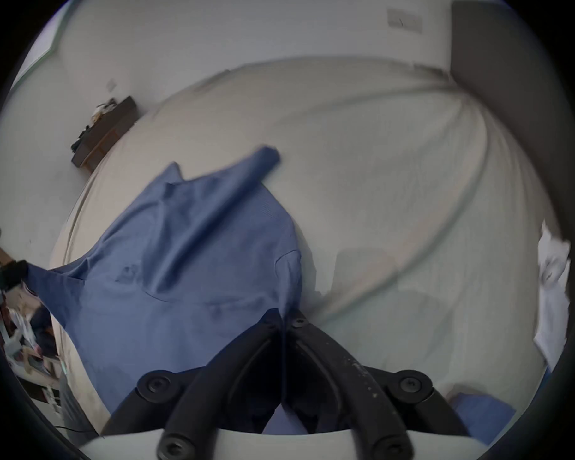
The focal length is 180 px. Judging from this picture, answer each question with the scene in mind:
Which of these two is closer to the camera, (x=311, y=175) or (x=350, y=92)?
(x=311, y=175)

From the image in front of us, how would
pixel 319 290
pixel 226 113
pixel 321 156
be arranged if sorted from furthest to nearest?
pixel 226 113 → pixel 321 156 → pixel 319 290

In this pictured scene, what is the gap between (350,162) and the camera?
22.0cm

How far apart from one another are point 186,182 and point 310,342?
291mm

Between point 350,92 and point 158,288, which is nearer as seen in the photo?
point 158,288

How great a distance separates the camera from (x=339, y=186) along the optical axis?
0.205 metres

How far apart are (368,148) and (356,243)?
0.155 m

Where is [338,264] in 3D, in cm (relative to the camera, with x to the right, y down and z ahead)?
(4.7, 3.2, 16.2)

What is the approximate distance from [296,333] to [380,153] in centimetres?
25.1

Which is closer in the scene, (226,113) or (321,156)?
(321,156)

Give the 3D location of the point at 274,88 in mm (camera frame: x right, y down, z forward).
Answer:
(-40, -438, 443)

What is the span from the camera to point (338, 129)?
264 millimetres

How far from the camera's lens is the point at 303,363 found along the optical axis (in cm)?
6.6

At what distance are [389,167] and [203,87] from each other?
1168 mm

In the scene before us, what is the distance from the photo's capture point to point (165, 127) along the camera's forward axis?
518 mm

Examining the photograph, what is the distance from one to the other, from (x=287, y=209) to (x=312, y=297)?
99 mm

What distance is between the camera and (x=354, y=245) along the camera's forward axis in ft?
0.549

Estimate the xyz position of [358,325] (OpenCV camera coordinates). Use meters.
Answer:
(0.061, 0.081, 0.131)

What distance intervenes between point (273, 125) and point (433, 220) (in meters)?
0.304

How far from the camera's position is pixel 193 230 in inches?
7.75

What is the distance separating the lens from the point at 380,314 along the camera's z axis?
13.1 centimetres

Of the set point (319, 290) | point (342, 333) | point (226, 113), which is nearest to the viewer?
point (342, 333)

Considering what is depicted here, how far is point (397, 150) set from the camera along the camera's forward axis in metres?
0.220
